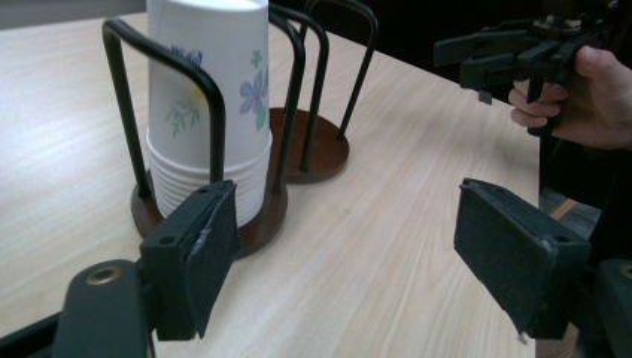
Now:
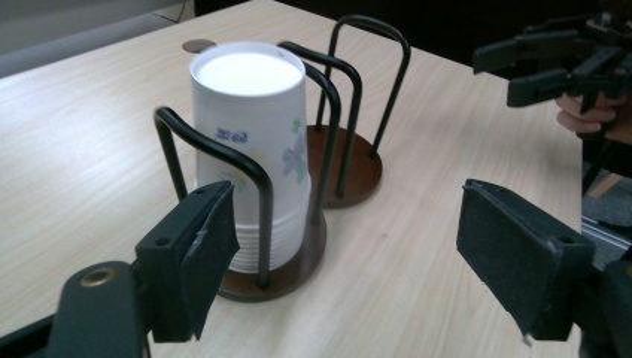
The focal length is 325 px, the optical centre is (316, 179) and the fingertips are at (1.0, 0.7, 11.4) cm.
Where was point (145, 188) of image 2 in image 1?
[96, 151]
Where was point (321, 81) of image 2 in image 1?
[287, 29]
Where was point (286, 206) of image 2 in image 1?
[243, 153]
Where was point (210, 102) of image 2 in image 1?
[165, 14]
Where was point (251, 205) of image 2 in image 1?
[204, 144]
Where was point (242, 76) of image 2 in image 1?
out of view
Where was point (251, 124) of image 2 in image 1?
[207, 43]
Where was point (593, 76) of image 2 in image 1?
[536, 62]
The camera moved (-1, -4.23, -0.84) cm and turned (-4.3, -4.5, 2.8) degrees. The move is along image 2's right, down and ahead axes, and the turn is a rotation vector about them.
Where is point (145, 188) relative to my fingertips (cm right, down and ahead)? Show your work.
Same point in image 1: (96, 151)
Lens distortion: small
Corrected for the turn = (96, 151) rotated by (4.3, 4.5, -2.8) degrees = (128, 138)
Parallax in y = 138 − 188 = -50 px
Pixels from centre = 138 − 179 = -41 px
Depth = (focal length × move down − pixels from centre × move ahead) ÷ parallax = (325 × (-4.23) − (-41) × (-0.84)) ÷ (-50) = (-1374.75 − 34.44) ÷ (-50) = -1409.19 ÷ (-50) = 28.2 cm
Right of the camera ≈ -15.0 cm
Down from the camera ≈ 0.8 cm
From the fingertips = (right, down, depth) − fingertips = (-15.0, 0.8, 28.2) − (1.0, 0.7, 11.4) = (-16.0, 0.1, 16.8) cm
Between the fingers? no
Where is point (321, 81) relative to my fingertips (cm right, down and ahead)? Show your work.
Same point in image 1: (287, 29)
Lens distortion: small
Corrected for the turn = (287, 29) rotated by (4.3, 4.5, -2.8) degrees = (304, 0)
Parallax in y = 0 − 81 = -81 px
Pixels from centre = 0 − 179 = -179 px
Depth = (focal length × move down − pixels from centre × move ahead) ÷ parallax = (325 × (-4.23) − (-179) × (-0.84)) ÷ (-81) = (-1374.75 − 150.36) ÷ (-81) = -1525.11 ÷ (-81) = 18.8 cm
Right of the camera = (x − centre x) × depth ÷ focal length = (321 − 316) × 18.8 ÷ 325 = 0.3 cm
Down from the camera = (y − centre y) × depth ÷ focal length = (81 − 179) × 18.8 ÷ 325 = -5.7 cm
From the fingertips = (right, down, depth) − fingertips = (0.3, -5.7, 18.8) − (1.0, 0.7, 11.4) = (-0.7, -6.4, 7.4) cm
Between the fingers? no
